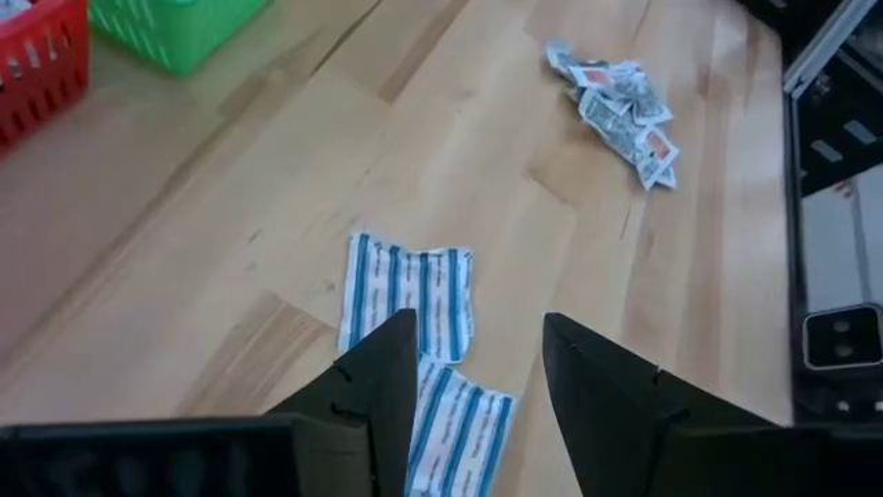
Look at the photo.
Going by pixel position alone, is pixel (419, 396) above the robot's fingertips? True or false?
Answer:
False.
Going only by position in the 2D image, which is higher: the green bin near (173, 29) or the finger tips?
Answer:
The green bin near (173, 29).
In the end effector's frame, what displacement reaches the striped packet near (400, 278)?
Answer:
3.2 centimeters to the left, then 3.0 centimeters down, then 10.2 centimeters forward.
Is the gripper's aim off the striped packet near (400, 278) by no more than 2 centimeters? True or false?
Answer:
False.
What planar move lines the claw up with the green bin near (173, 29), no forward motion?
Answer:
11.9 centimeters to the left, then 7.9 centimeters up.
